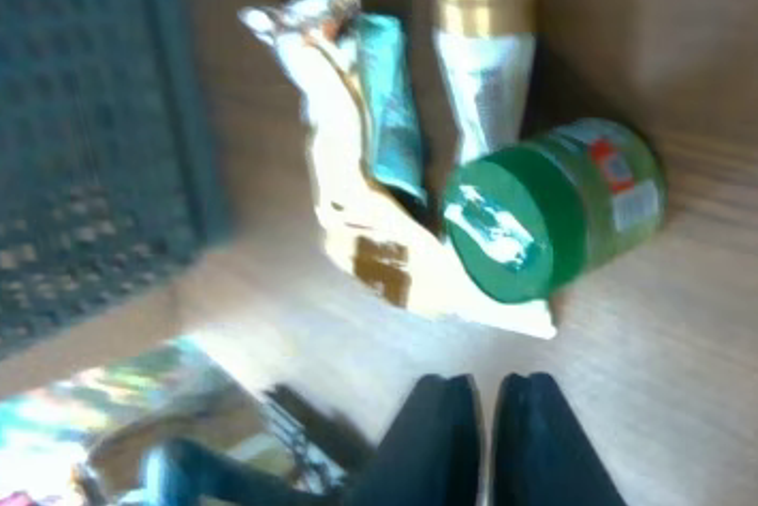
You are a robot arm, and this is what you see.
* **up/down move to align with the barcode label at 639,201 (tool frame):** 7.3cm down.
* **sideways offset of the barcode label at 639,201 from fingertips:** 7.1cm right.
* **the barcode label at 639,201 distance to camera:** 30.4cm.
